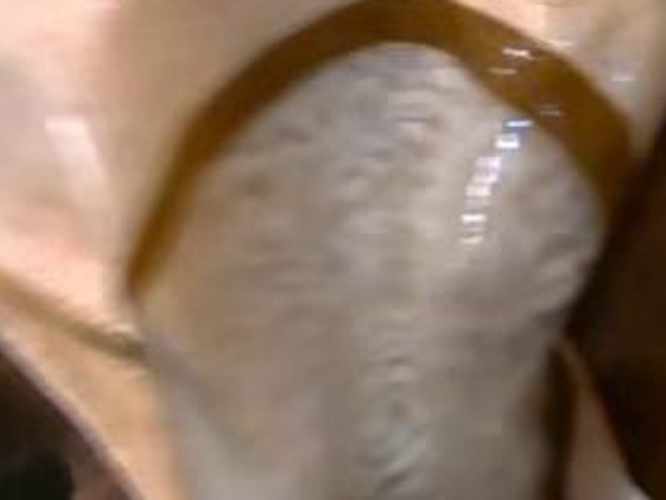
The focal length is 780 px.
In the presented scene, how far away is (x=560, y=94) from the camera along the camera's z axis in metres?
0.067

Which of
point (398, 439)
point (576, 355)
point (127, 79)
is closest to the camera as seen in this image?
point (127, 79)

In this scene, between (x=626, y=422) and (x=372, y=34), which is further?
(x=626, y=422)

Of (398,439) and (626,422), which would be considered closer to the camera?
(398,439)

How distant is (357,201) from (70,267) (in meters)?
0.031

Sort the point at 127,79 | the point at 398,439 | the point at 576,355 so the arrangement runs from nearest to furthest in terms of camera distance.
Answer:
the point at 127,79
the point at 398,439
the point at 576,355

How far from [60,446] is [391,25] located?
0.311 ft

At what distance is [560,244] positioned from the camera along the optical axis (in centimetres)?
7.6

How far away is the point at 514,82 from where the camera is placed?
0.223 feet

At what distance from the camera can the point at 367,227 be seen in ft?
0.252

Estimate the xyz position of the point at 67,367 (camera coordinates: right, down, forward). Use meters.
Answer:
(-0.035, 0.016, 0.115)

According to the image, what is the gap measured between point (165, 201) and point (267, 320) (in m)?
0.017

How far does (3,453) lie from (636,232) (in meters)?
0.104

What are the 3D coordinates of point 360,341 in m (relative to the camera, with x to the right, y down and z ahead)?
(0.003, 0.010, 0.083)

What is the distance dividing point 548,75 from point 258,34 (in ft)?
0.083

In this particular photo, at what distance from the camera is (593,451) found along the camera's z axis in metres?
0.099

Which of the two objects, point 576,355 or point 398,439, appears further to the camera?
point 576,355

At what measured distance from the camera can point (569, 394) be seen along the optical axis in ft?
0.311

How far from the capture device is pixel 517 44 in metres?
0.067

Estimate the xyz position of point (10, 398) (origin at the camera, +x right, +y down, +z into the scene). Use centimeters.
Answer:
(-4.7, 2.2, 13.1)

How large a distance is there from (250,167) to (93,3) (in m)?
0.017

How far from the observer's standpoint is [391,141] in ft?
0.237

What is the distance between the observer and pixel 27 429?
133 mm
